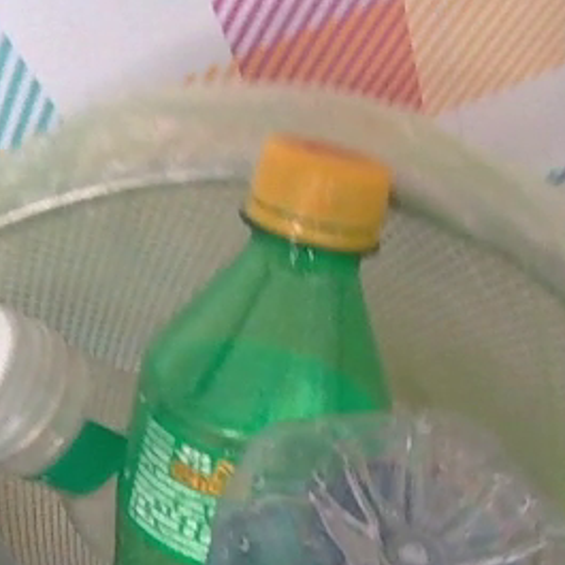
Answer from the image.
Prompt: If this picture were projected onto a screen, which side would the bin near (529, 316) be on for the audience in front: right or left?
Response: right

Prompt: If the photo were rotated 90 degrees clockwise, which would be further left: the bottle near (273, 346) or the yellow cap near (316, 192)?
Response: the bottle

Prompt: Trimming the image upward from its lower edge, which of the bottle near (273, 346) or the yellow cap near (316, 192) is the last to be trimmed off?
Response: the yellow cap

